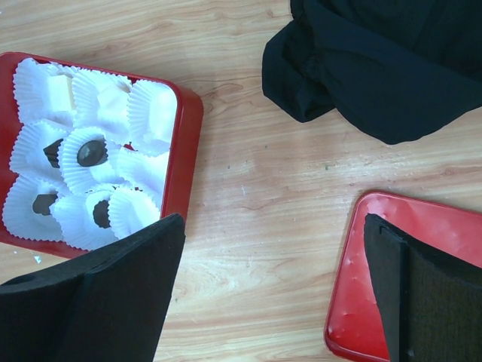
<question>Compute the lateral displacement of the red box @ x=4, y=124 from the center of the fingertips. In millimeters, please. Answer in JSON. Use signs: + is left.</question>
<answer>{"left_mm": 274}</answer>
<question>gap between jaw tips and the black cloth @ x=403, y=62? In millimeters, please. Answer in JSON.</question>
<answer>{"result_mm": 174}</answer>
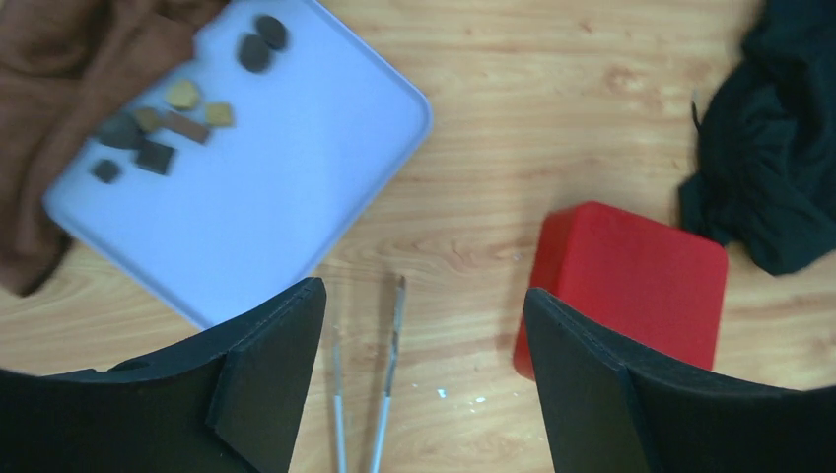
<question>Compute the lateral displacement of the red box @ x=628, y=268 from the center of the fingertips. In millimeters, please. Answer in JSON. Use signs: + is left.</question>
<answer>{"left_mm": -192}</answer>
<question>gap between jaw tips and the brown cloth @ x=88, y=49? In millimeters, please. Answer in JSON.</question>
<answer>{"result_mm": 408}</answer>
